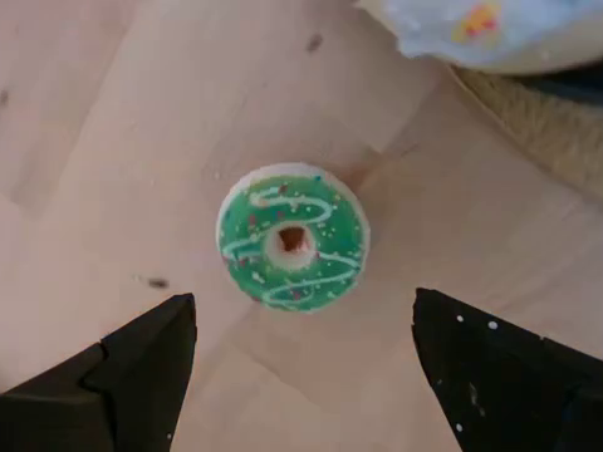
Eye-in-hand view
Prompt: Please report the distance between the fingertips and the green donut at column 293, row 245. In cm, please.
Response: 2.7

